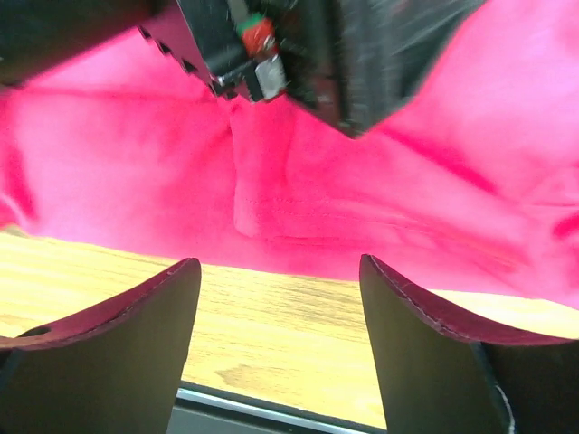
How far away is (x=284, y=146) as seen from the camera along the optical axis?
18.9 cm

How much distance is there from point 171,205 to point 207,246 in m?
0.034

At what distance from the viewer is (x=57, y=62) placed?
0.084 metres

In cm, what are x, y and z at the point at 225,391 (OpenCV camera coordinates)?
(-4.8, 12.5, 26.0)

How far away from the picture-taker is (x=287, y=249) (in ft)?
0.708

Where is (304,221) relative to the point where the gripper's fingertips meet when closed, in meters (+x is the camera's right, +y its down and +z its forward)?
(0.013, -0.018, 0.057)

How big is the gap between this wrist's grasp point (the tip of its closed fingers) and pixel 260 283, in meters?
0.086

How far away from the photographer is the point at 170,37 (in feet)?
0.311

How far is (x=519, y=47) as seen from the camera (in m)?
0.170

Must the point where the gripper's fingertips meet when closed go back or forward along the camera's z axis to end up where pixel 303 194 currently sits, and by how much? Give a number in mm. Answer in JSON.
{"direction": "forward", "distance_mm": 51}

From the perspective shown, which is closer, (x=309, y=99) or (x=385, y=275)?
(x=309, y=99)

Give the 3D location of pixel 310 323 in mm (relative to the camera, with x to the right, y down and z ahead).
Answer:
(13, 67, 232)

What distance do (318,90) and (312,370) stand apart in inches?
8.11

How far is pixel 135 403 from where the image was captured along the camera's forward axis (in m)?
0.088

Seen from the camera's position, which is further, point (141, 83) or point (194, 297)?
point (141, 83)

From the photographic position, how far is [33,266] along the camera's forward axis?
26.0 centimetres

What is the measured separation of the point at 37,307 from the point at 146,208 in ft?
0.436

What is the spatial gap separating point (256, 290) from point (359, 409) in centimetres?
11.0

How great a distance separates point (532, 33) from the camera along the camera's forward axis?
0.168m

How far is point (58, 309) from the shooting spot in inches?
10.53

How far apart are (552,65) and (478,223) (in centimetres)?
8.3

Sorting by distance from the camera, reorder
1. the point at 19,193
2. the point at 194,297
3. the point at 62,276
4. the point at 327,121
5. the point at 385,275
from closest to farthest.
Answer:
the point at 327,121
the point at 385,275
the point at 194,297
the point at 19,193
the point at 62,276

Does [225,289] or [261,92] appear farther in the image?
[225,289]

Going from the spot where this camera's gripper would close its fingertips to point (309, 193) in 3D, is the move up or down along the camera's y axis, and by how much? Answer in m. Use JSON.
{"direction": "up", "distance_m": 0.033}

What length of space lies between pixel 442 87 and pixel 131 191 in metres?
0.190

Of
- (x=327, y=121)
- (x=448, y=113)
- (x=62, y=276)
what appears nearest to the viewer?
(x=327, y=121)

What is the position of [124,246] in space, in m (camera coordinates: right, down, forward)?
(-0.112, 0.018, 0.239)
